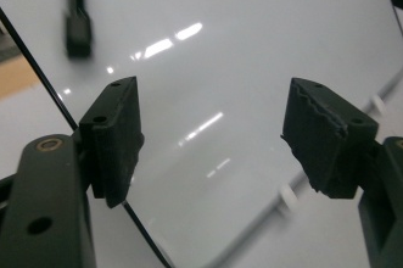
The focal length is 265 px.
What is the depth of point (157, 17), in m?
0.19
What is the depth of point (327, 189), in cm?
8.6
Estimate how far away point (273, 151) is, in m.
0.23
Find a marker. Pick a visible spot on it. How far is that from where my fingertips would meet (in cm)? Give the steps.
Where the fingertips would meet: at (209, 110), depth ≈ 10.8 cm
Marker: at (77, 22), depth ≈ 15.5 cm
Forward = object depth − fingertip depth = 15.5 − 10.8 = 4.7 cm
Right of the fingertips ≈ -7.5 cm
Down from the fingertips ≈ -5.4 cm
Total distance = √(forward² + right² + down²) = √(4.7² + (-7.5)² + (-5.4)²) = 10.4 cm
